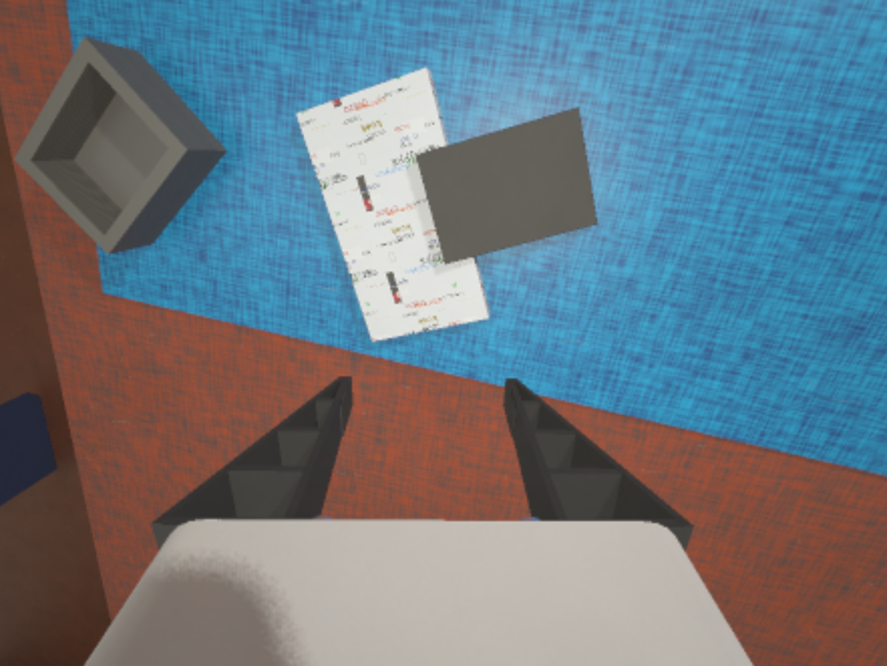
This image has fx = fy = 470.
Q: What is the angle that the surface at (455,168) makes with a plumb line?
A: 81 deg
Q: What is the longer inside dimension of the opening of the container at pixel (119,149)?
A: 7 centimeters
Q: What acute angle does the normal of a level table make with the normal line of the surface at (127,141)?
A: 0 deg
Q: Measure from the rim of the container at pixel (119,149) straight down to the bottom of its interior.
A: 3 centimeters
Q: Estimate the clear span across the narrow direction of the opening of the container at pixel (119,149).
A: 5 centimeters
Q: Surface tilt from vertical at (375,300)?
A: 90 deg
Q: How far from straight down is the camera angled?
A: 23 deg
